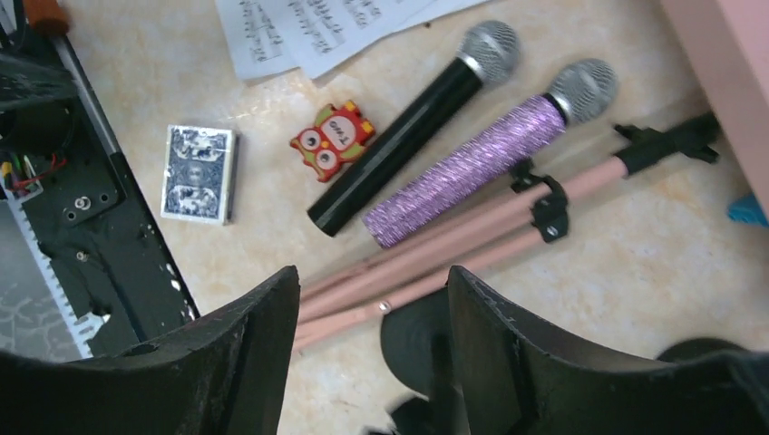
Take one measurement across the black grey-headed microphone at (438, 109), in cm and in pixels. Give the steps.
True size ~ 22.8 cm
Opposite edges: (327, 234), (512, 28)
Apparent size = sqrt((512 - 327)**2 + (234 - 28)**2) = 277 px
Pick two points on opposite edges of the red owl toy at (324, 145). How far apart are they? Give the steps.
True size ~ 6.5 cm
Opposite edges: (304, 162), (360, 117)
Apparent size = sqrt((360 - 304)**2 + (162 - 117)**2) = 72 px
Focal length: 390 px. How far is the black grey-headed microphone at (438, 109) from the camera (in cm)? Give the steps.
Depth = focal length * true size / apparent size = 390 * 22.8 / 277 = 32.1 cm
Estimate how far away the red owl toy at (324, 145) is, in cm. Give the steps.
Depth = focal length * true size / apparent size = 390 * 6.5 / 72 = 35.2 cm
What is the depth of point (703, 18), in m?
0.242
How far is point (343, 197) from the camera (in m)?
0.340
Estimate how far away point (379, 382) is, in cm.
37.7
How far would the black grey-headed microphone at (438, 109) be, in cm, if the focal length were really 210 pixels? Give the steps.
Depth = focal length * true size / apparent size = 210 * 22.8 / 277 = 17.3 cm
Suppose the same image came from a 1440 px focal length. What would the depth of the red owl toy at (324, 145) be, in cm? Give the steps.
Depth = focal length * true size / apparent size = 1440 * 6.5 / 72 = 130.0 cm
